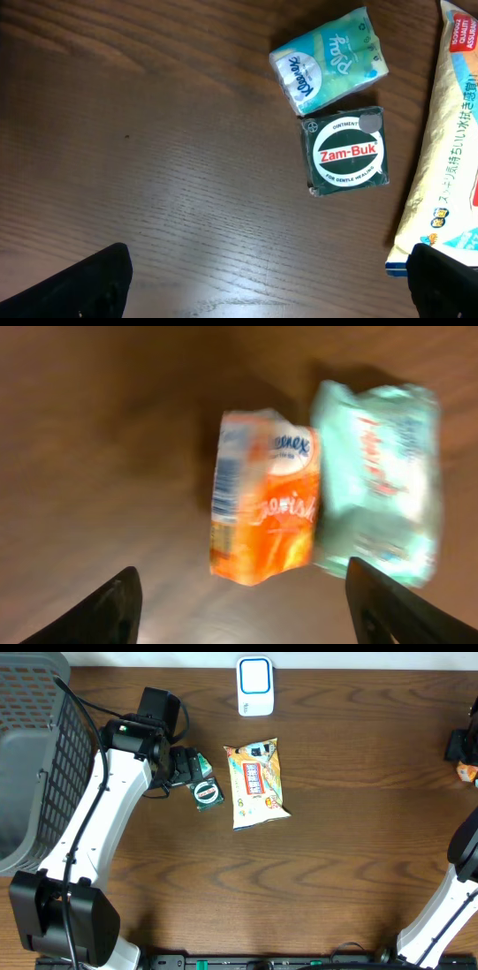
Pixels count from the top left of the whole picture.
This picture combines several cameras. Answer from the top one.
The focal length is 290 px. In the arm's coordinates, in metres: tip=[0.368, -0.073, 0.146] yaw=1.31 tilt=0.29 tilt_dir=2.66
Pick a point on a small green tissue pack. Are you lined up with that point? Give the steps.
Small green tissue pack: pixel (330, 60)
Going straight down, the gripper lands at: (254, 167)
Offset right in the picture ≈ 0.052 m
Offset up in the picture ≈ 0.084 m
Picture right, in the arm's axes = (cos(yaw), sin(yaw)) = (cos(1.31), sin(1.31)) = (0.258, 0.966)
Picture up, in the arm's axes = (-sin(yaw), cos(yaw)) = (-0.966, 0.258)
Move = offset right × picture right + offset up × picture up = 0.052 × (0.258, 0.966) + 0.084 × (-0.966, 0.258) = (-0.068, 0.072) m
Goal = tip + move = (0.368, -0.073) + (-0.068, 0.072) = (0.300, -0.001) m
Length of the move = √((-0.068)² + 0.072²) = 0.099 m
Lined up (within 0.02 m)? 0.099 ≥ 0.02, so no
